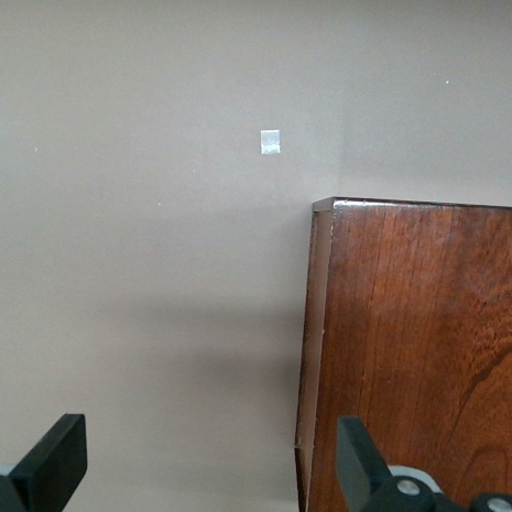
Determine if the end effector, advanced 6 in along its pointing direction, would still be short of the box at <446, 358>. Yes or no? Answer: yes
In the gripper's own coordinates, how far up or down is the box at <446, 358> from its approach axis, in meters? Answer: down: 0.030
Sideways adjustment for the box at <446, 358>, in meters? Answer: right: 0.183
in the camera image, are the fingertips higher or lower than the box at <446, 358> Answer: lower
